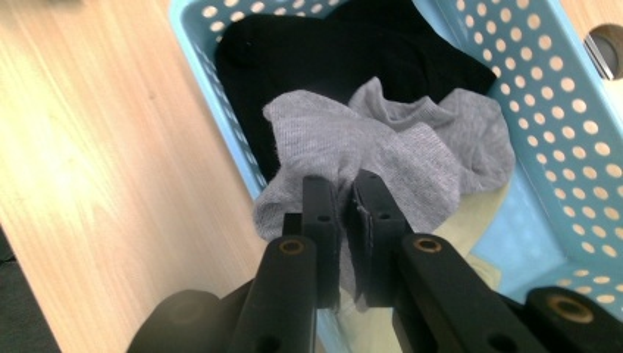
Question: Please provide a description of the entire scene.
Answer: A black robotic gripper is positioned over a light blue perforated basket and is closed around a grey piece of fabric. Black fabric and pale yellowish fabric are also in the basket. The basket rests on a light wood-grain surface, and a small area of dark floor is visible at the lower left.

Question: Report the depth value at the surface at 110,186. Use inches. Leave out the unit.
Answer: 10.1

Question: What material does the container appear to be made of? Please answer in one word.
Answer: Plastic

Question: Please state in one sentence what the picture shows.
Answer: The picture shows a black gripper holding a grey piece of fabric at a light blue basket that contains other fabric items.

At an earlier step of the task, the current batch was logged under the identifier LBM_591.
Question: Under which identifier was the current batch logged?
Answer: LBM_591

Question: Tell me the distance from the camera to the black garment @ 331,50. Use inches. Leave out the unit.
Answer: 9.9

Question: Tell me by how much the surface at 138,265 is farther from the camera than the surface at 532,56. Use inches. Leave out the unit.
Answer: 1.6

